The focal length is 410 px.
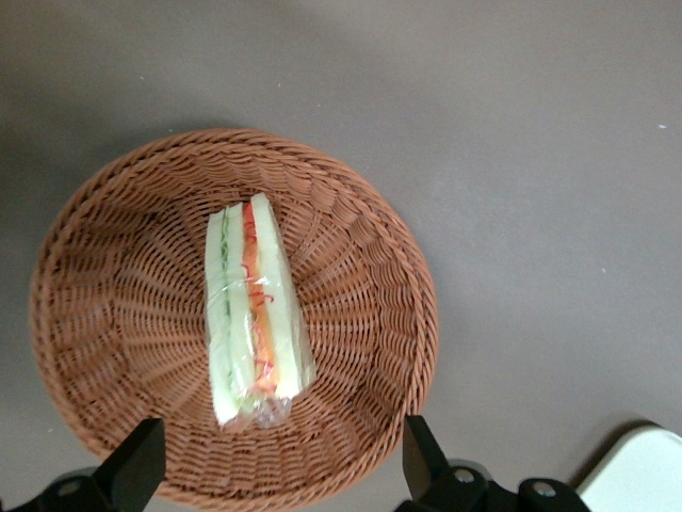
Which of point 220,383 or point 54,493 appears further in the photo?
point 220,383

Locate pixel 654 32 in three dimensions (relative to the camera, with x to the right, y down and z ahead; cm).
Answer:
(23.3, -17.1, 30.9)

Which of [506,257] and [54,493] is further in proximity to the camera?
[506,257]

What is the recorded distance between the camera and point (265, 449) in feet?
1.160

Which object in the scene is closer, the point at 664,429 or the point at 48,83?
the point at 48,83

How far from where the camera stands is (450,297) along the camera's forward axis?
349mm

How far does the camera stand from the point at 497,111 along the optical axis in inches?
12.55

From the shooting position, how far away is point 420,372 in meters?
0.297

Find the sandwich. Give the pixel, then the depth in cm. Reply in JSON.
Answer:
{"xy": [253, 310], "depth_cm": 24.3}

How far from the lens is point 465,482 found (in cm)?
10.0

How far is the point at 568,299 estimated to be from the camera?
351 mm

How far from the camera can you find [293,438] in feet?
1.163

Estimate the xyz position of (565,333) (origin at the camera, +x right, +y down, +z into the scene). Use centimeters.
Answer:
(19.2, 6.2, 35.7)

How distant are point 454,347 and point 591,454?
0.173m

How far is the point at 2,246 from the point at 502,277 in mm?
412

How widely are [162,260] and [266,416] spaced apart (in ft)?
0.547

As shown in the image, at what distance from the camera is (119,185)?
0.275m

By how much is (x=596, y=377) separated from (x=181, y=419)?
1.202ft
